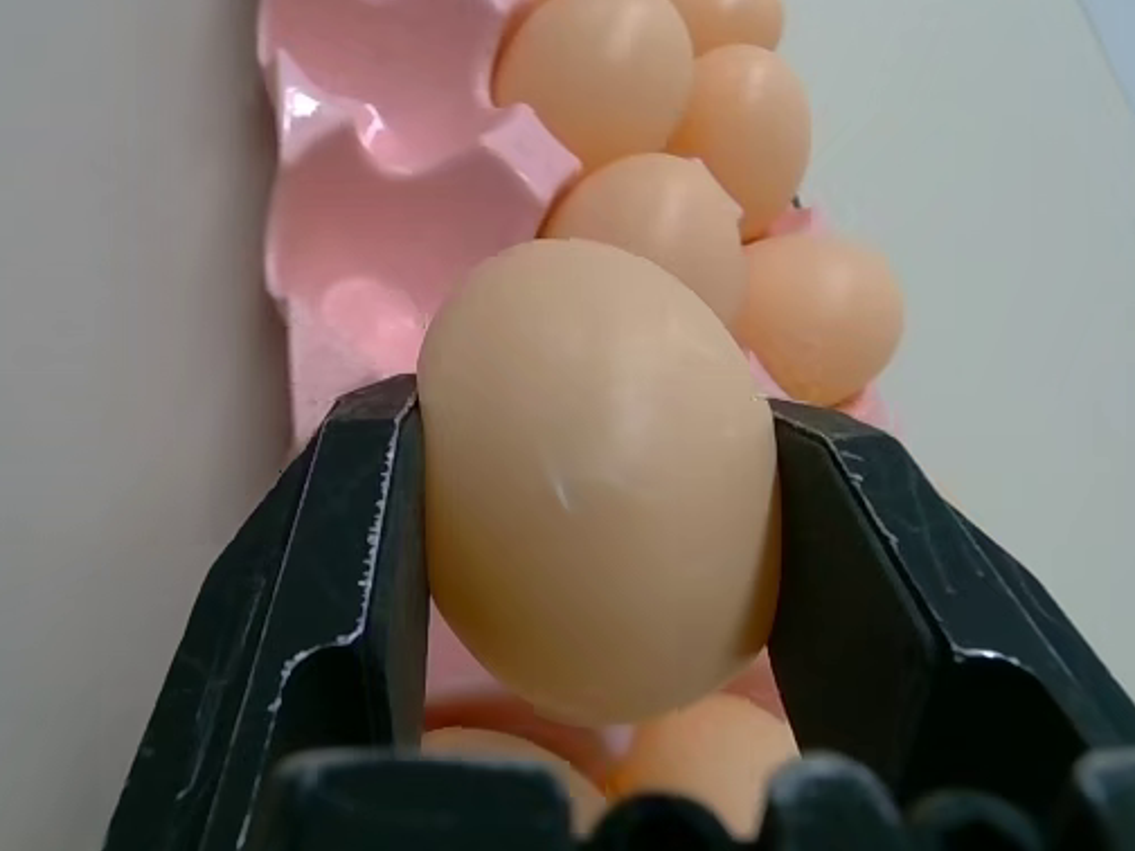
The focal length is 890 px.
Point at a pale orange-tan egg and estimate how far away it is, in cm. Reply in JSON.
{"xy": [595, 473], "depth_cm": 7.8}
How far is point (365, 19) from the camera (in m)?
0.19
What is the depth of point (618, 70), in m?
0.17
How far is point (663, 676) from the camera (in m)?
0.08
